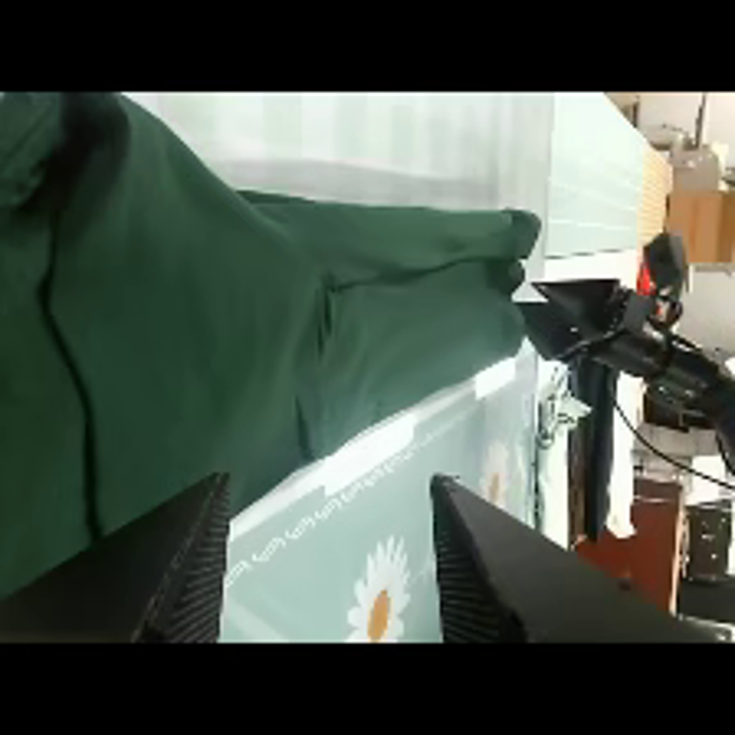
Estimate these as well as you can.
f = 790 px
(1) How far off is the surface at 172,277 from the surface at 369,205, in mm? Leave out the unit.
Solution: 236
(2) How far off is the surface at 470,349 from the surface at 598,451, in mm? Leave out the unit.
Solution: 744
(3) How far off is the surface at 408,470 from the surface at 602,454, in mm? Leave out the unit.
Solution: 796
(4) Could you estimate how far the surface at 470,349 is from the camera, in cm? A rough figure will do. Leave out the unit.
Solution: 64
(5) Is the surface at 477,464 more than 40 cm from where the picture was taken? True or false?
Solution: True.
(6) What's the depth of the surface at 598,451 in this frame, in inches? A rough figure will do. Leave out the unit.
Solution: 51
